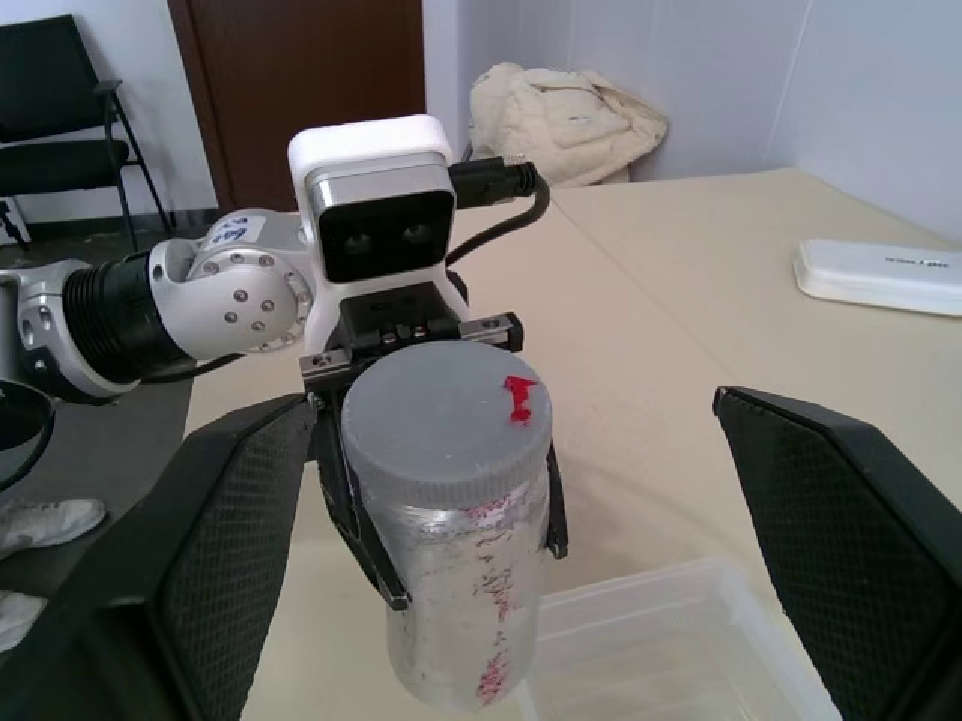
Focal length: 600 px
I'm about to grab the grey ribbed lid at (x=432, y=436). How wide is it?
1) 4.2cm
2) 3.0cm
1
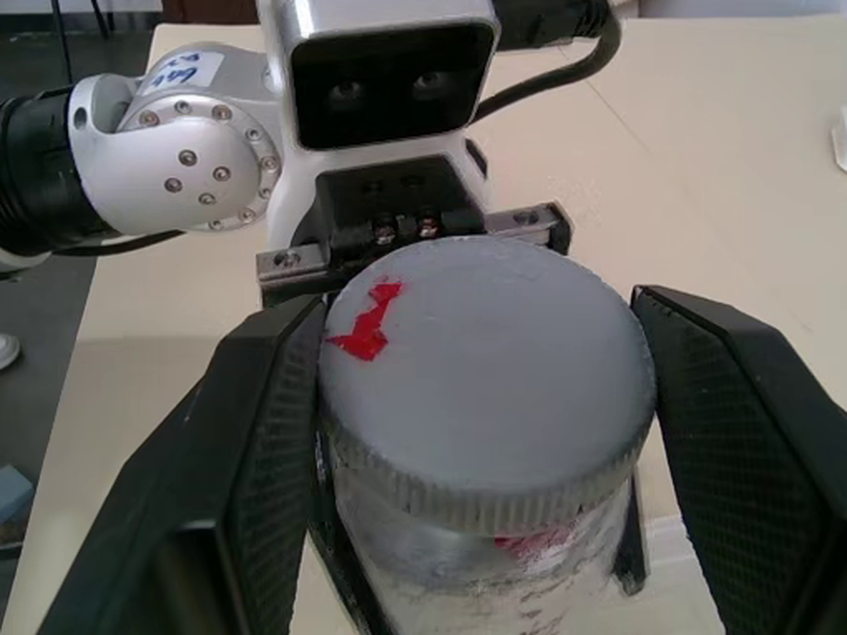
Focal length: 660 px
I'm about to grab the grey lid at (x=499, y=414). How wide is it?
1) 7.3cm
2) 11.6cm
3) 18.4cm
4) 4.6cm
4
